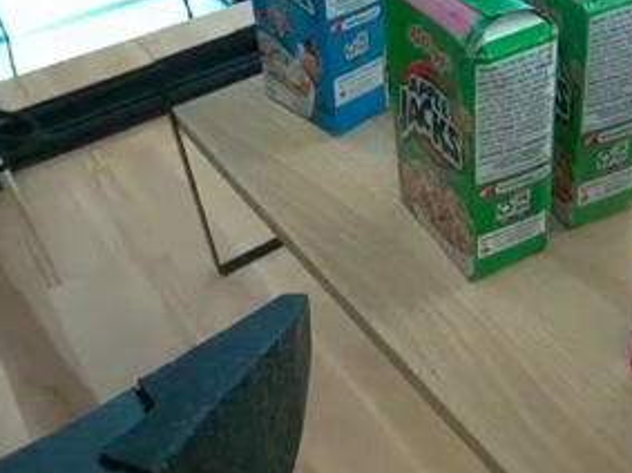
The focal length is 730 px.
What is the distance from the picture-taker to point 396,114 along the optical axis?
1.120 ft

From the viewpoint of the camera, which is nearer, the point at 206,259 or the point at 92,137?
the point at 206,259

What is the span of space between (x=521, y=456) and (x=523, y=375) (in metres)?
0.036

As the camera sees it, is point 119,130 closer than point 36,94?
Yes

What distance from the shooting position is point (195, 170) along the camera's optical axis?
0.672 meters

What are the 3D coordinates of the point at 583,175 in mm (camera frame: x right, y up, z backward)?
(125, 28, -322)

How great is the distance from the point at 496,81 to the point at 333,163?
164 millimetres

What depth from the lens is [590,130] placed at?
30.5cm

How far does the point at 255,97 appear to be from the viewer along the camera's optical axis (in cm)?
47.3

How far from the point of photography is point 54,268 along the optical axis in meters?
0.602

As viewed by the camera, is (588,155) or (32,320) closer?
(588,155)

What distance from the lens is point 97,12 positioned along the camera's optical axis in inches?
113.42

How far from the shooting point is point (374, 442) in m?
0.446

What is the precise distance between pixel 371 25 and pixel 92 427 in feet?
1.158

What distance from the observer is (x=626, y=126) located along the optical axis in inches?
12.17

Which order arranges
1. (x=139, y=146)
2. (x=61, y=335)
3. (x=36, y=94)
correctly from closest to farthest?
(x=61, y=335)
(x=139, y=146)
(x=36, y=94)

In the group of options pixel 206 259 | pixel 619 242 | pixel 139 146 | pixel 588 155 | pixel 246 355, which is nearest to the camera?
pixel 246 355

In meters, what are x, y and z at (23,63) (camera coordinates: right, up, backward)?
(-0.982, 0.596, -2.613)

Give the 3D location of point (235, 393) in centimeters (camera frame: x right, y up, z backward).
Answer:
(-0.8, -1.6, -7.9)

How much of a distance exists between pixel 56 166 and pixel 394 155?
410 mm

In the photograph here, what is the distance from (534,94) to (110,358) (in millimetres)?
366

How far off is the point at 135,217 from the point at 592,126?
430 millimetres

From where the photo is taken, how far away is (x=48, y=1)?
3.007 m
